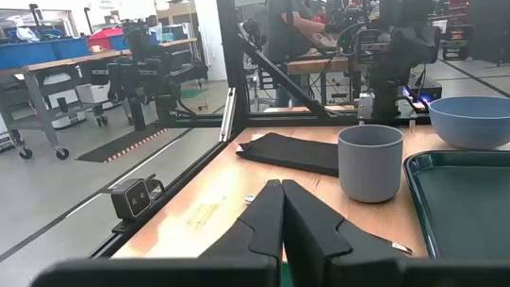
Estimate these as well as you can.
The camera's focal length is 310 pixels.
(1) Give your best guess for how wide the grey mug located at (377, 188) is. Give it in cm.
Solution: Something like 7.9 centimetres.
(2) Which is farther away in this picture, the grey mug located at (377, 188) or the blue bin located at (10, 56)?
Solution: The blue bin, it's more distant.
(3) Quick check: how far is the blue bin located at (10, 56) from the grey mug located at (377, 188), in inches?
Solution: Around 110.4 inches.
